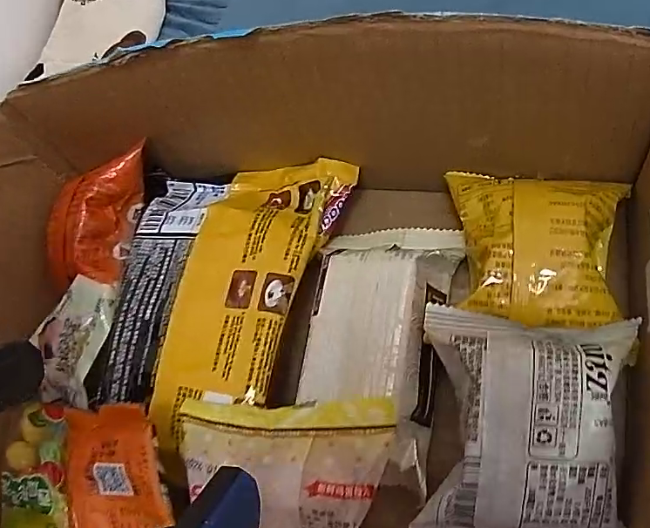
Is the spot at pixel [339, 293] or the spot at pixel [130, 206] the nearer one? the spot at pixel [339, 293]
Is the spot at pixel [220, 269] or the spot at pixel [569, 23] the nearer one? the spot at pixel [569, 23]
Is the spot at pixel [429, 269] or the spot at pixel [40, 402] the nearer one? the spot at pixel [429, 269]
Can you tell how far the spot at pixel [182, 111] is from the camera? about 24.7 cm
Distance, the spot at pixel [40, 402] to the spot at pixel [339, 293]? about 18.2 cm
